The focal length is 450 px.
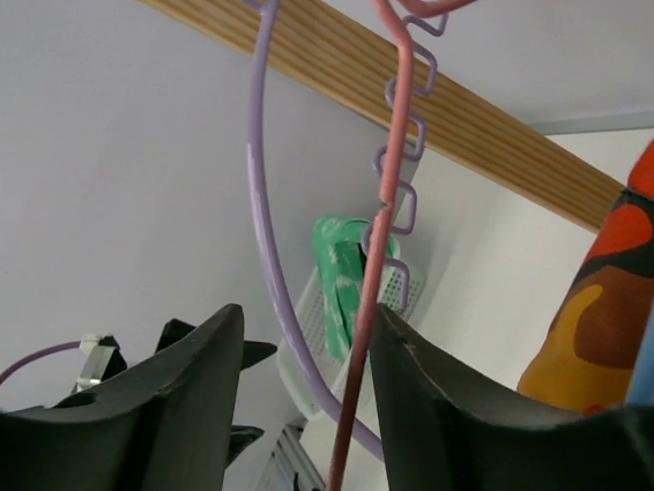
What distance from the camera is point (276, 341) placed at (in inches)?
39.62

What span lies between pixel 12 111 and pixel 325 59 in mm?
719

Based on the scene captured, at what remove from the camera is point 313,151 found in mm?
968

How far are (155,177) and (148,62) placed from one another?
207 millimetres

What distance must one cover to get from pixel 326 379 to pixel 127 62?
28.62 inches

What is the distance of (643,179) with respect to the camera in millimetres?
176

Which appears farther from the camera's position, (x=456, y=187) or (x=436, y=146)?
(x=456, y=187)

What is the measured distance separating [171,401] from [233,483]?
1095 mm

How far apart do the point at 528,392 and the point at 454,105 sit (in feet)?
0.697

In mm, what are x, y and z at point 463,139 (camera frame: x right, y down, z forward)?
(99, -77, 328)

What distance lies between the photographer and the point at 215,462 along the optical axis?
0.342 ft

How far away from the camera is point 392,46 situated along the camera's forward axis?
0.959 feet

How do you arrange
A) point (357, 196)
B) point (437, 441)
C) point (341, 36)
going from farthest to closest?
1. point (357, 196)
2. point (341, 36)
3. point (437, 441)

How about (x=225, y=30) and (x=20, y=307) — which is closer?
(x=225, y=30)

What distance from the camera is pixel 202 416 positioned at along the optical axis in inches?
3.63

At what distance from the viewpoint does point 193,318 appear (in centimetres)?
92.5

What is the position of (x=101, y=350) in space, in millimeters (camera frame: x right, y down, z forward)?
(-221, 103, 435)

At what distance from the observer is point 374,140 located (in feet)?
3.347

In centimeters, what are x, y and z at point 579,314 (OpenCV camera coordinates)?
(9.4, 2.6, 16.9)

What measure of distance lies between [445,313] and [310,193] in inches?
15.72

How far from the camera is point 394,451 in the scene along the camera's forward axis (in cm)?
10.6

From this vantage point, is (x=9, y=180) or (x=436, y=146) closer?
(x=436, y=146)

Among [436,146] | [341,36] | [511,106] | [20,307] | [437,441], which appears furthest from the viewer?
[20,307]
